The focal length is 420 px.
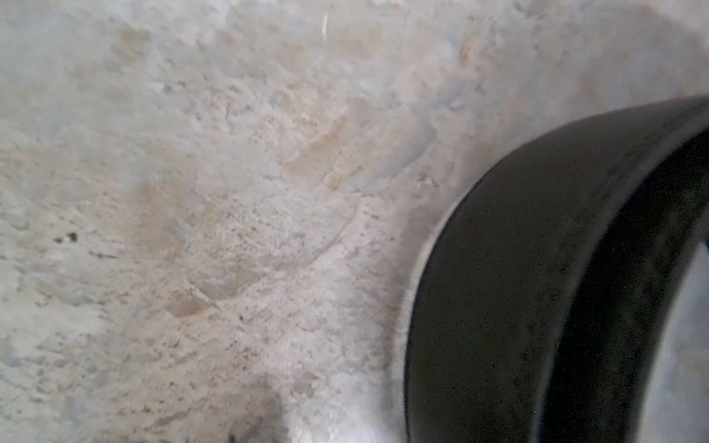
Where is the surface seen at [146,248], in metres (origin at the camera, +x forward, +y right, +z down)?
(0.078, -0.042, 0.005)

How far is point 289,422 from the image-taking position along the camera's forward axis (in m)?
0.094

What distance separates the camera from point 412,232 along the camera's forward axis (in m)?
0.102

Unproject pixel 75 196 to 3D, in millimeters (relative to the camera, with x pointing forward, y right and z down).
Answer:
(72, -54, -5)

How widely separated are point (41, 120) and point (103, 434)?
0.199ft

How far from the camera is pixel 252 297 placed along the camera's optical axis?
0.088 m

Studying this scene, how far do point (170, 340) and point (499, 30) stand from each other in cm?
9.6

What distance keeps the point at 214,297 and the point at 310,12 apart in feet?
0.191

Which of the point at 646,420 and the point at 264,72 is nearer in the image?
the point at 264,72

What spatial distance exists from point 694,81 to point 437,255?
80 millimetres

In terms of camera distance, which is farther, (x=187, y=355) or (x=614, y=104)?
(x=614, y=104)

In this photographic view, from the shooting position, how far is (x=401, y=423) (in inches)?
4.21

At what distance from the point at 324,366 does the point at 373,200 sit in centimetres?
3.7

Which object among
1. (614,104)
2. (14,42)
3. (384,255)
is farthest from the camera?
(614,104)

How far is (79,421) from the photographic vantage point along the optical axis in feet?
0.246

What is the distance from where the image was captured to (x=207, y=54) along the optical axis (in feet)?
0.262

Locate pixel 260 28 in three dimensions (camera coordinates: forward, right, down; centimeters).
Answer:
(8.4, -1.9, -3.6)

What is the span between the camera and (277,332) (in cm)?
9.1

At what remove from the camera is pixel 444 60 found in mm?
101

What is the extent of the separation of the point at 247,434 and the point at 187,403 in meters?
0.016

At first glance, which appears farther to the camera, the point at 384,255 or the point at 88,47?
the point at 384,255

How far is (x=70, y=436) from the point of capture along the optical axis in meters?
0.074

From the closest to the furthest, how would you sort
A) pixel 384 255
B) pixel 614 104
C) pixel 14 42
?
pixel 14 42 → pixel 384 255 → pixel 614 104
